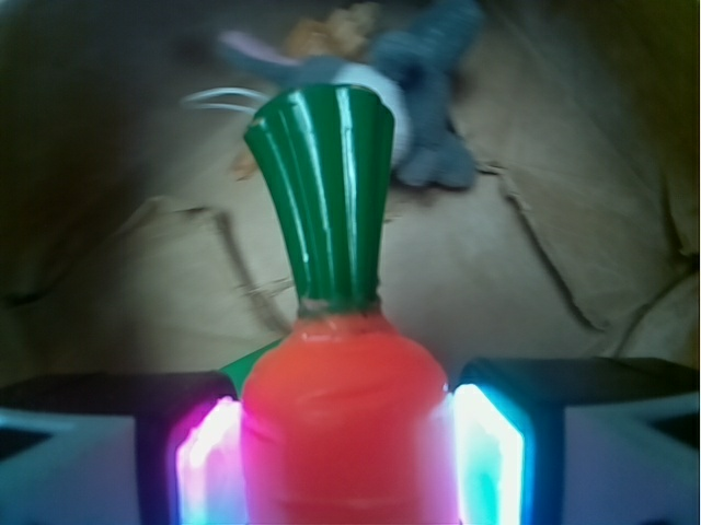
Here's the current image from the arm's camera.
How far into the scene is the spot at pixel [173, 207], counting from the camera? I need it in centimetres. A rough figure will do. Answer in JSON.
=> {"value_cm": 16}
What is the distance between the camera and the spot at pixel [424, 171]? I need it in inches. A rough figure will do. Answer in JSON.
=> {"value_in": 4}
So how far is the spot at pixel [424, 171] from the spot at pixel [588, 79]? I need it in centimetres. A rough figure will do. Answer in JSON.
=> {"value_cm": 9}
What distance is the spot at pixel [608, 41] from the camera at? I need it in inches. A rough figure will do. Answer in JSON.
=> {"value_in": 5}
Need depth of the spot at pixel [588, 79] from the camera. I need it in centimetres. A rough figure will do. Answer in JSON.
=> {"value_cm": 14}
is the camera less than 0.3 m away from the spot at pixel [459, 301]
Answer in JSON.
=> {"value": true}
